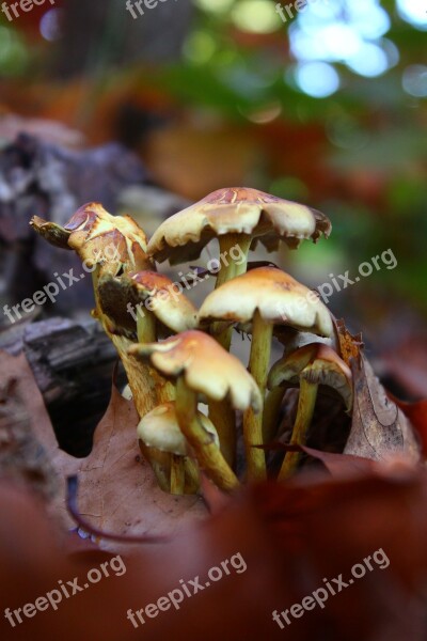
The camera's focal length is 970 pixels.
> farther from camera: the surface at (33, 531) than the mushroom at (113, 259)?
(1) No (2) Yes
(1)
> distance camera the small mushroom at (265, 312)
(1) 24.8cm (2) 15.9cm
(1)
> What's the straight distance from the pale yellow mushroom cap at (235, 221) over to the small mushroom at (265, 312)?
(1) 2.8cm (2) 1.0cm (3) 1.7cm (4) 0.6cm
(1)
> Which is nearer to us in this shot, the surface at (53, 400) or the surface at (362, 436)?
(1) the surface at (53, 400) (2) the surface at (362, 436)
(2)
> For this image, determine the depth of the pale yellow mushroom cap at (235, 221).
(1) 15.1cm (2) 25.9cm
(2)
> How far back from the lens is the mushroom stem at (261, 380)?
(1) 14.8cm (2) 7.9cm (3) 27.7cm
(3)
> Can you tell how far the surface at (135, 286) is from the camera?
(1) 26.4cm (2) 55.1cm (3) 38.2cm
(1)
